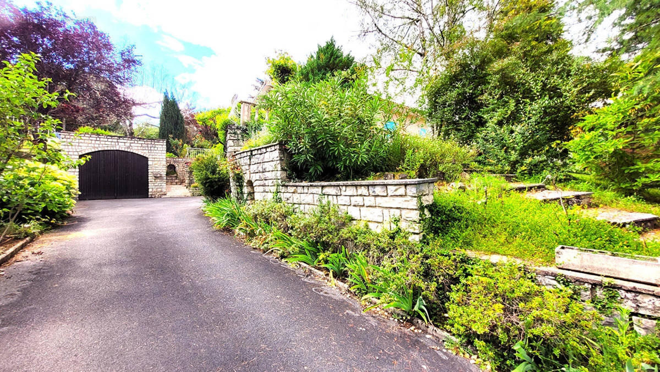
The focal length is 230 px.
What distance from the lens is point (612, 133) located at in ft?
11.5

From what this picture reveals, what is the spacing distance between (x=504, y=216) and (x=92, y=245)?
6.46 m

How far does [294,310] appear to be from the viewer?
8.00ft

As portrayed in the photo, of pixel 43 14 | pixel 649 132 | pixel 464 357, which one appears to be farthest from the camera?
pixel 43 14

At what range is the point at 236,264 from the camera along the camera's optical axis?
11.8 ft

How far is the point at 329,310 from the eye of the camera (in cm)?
246

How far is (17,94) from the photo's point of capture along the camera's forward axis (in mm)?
3514

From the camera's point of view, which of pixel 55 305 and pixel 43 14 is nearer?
pixel 55 305

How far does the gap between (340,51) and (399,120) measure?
25.4ft

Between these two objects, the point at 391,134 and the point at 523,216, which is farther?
the point at 391,134

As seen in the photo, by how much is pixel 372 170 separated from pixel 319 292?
236 centimetres

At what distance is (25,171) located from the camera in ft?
13.4

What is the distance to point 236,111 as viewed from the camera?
15742 mm

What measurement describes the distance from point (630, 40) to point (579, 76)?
331cm

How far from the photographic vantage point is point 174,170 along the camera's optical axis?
52.5ft

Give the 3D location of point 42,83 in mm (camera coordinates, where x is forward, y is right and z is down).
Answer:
(3480, -4296, -1529)

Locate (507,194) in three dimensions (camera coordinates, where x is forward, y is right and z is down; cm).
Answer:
(378, 289, 13)

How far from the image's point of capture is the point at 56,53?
11047mm

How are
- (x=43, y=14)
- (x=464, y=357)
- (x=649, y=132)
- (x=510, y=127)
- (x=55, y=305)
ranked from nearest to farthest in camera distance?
(x=464, y=357) → (x=55, y=305) → (x=649, y=132) → (x=510, y=127) → (x=43, y=14)

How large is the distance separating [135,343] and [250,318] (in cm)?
88

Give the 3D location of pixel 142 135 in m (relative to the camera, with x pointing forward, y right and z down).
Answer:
(23.75, -19.10, -5.16)

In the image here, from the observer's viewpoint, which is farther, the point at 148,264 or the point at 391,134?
the point at 391,134

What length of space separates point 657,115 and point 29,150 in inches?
372
